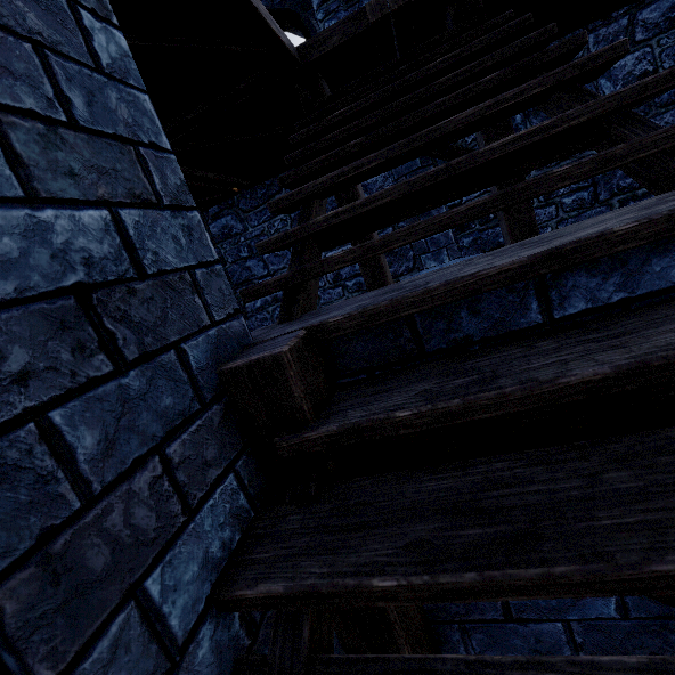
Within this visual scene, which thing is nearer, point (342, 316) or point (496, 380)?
point (496, 380)

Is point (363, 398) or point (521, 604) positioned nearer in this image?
point (363, 398)

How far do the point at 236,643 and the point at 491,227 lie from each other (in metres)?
6.14

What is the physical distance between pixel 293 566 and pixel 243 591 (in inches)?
4.8

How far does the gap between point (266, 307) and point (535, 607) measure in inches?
250

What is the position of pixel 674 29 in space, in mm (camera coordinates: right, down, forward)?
(4282, -3932, 4643)

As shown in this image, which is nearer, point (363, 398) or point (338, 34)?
point (363, 398)

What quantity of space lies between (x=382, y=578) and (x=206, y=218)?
23.7ft

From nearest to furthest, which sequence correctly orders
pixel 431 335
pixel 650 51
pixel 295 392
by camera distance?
pixel 295 392, pixel 431 335, pixel 650 51

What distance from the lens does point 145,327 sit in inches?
34.7

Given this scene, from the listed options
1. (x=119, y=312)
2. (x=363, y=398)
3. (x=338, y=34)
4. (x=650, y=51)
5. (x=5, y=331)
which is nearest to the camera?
(x=5, y=331)

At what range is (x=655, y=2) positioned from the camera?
4609mm

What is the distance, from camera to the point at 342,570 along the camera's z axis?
77 cm

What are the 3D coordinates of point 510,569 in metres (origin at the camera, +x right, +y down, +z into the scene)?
(0.30, 0.40, 0.65)

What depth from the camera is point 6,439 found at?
57cm

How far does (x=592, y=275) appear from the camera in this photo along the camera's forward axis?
3.32 ft

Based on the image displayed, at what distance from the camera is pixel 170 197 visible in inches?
43.5

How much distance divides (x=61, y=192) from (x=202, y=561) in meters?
0.88

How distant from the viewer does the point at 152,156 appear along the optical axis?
3.53 ft

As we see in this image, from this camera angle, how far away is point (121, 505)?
710mm

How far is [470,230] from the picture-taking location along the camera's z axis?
5.89 m

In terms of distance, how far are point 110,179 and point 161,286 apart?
0.94 ft

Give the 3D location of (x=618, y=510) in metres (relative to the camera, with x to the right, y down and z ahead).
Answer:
(0.51, 0.32, 0.68)
